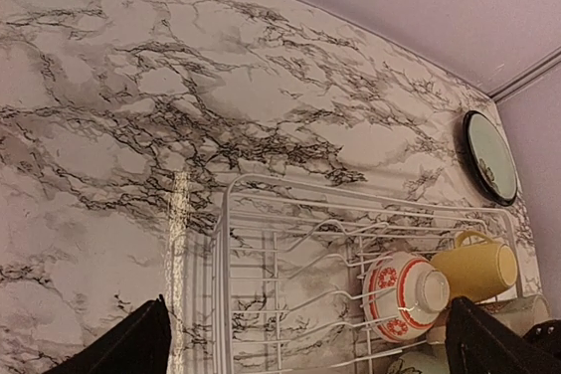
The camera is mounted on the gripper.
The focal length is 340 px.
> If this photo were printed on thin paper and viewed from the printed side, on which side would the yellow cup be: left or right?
right
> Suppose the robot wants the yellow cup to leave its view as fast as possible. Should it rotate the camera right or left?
left
